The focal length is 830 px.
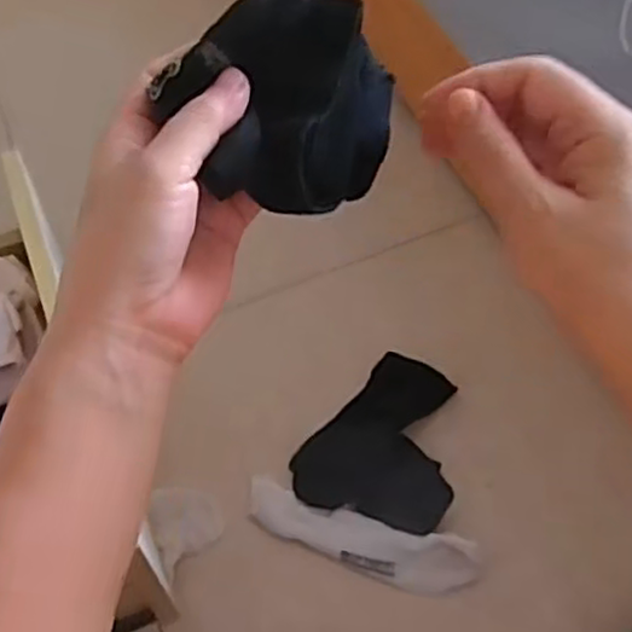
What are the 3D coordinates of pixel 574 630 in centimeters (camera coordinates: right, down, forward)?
(22.8, 27.8, 77.2)

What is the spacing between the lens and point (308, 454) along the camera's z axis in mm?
840

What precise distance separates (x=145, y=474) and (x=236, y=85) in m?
0.157

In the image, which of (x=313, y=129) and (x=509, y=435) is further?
(x=509, y=435)

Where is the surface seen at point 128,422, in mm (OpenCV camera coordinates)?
(-72, 40, 312)

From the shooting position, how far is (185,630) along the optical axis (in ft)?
2.490

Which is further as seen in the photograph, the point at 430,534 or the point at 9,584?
the point at 430,534

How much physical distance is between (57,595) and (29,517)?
3.1 cm

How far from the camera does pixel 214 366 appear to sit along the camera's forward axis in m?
0.894

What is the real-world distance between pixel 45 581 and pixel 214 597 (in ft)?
1.666

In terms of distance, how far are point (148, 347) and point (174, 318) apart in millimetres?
15

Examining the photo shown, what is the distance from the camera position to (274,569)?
0.794 meters

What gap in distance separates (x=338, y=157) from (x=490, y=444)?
0.585 meters

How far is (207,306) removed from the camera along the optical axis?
0.326 m

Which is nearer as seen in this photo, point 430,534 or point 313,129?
point 313,129

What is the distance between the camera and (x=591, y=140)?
0.296 meters

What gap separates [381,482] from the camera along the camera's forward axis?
32.43 inches

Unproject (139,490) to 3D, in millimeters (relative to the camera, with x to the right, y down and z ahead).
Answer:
(-69, 68, 323)

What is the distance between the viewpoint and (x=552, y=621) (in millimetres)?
777

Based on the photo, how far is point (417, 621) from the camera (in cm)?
78.4

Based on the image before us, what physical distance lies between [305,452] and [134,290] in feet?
1.852
